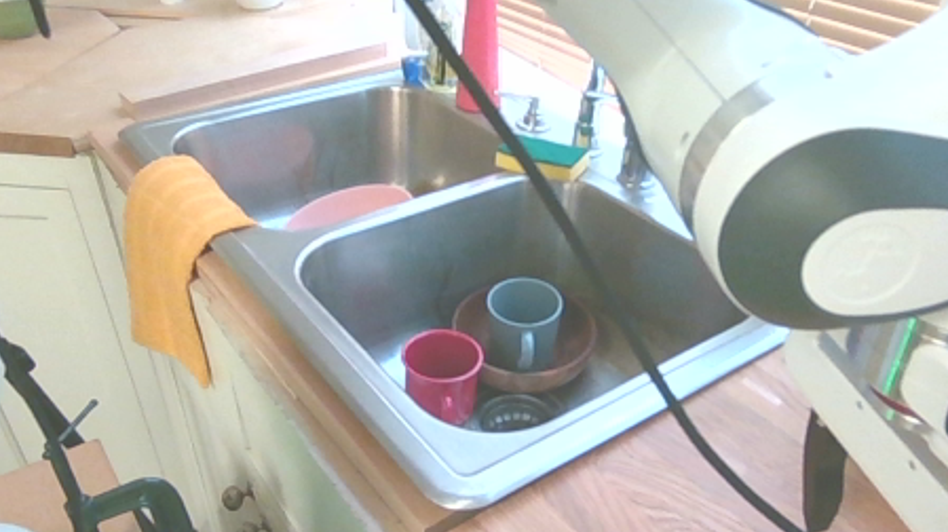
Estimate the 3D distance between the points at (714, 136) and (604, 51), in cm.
7.7
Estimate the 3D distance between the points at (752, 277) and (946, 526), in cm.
18.3
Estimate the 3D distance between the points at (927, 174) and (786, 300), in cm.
6.2
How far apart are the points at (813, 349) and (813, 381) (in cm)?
1.9
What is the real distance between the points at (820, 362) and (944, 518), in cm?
11.1
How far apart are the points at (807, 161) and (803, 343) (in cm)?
23.0
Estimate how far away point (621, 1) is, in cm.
35.4
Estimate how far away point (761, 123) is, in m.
0.305
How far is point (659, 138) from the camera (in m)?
0.376
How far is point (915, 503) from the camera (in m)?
0.410
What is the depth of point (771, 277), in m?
0.303
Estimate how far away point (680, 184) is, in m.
0.351
